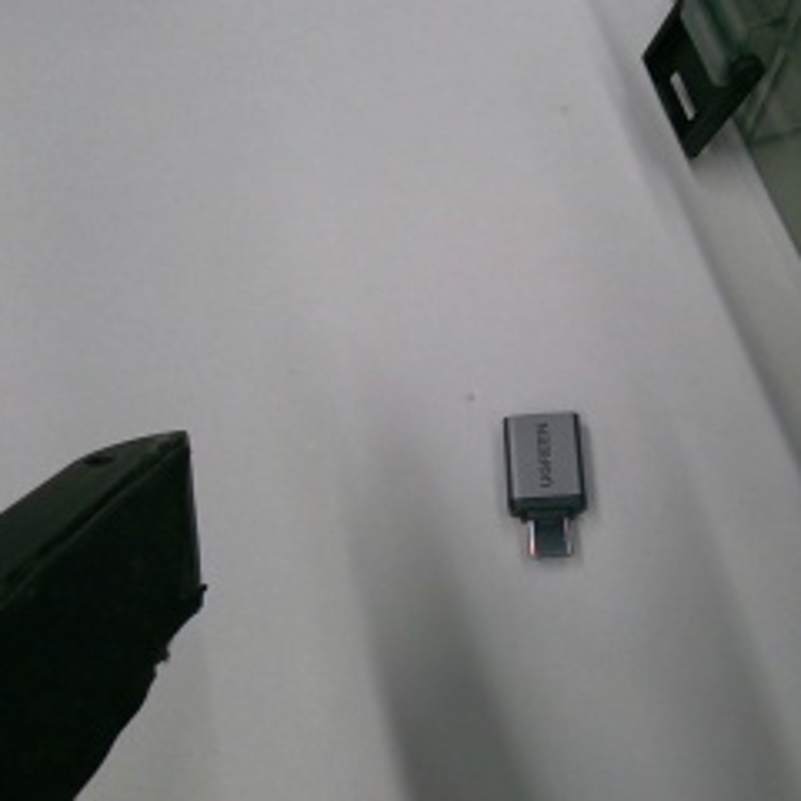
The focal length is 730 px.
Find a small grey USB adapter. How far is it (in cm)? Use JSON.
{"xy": [542, 465], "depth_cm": 13.4}
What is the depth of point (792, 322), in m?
0.147
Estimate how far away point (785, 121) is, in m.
0.135
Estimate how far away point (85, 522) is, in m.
0.068
